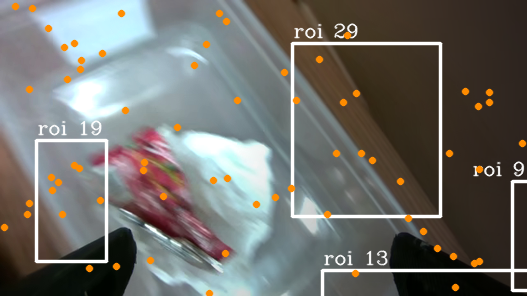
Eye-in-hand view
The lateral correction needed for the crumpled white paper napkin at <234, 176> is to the left.
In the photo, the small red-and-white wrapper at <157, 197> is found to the left of the gripper.
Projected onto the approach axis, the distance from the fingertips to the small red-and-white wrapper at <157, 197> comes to 0.11 meters.
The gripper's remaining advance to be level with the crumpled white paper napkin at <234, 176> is 0.15 meters.
